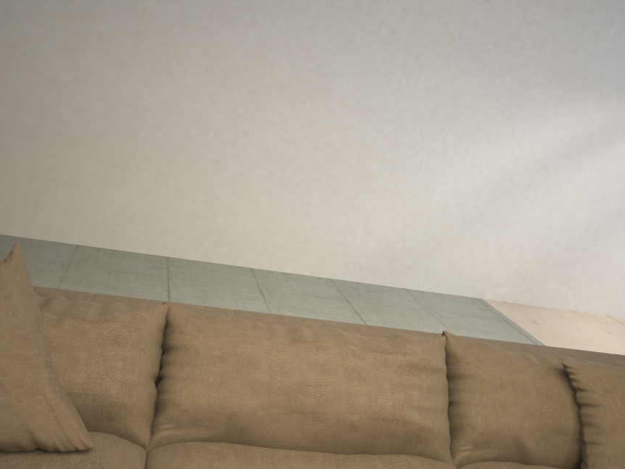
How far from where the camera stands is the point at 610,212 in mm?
5095

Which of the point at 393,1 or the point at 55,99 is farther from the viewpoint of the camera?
the point at 393,1

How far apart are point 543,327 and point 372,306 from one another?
1.29 metres

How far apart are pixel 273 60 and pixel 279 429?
121 inches

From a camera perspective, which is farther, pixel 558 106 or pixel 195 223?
pixel 558 106

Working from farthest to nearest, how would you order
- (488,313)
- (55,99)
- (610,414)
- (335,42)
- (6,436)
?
1. (488,313)
2. (335,42)
3. (55,99)
4. (610,414)
5. (6,436)

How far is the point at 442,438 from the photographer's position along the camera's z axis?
1.73 meters

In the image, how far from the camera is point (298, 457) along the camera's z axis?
1610mm

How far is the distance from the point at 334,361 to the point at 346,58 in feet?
10.1

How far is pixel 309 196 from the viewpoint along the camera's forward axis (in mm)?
4512

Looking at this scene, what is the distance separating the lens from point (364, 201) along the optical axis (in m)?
4.61

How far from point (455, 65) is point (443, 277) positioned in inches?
61.8

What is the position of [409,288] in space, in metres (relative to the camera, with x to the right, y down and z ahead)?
(0.72, 0.40, 4.87)

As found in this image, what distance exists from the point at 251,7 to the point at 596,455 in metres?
3.33

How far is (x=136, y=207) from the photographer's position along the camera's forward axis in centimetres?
427

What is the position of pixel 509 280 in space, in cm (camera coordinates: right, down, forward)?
(152, 36, 505)

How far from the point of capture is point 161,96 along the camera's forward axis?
162 inches

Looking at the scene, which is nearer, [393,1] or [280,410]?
[280,410]

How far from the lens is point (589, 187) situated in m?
5.00

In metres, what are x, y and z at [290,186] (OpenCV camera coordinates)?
(-0.15, -0.33, 4.47)

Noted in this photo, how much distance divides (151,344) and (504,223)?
3822 millimetres

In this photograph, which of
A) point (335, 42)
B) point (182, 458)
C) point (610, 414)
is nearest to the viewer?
point (182, 458)

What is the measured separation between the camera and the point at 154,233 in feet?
14.2
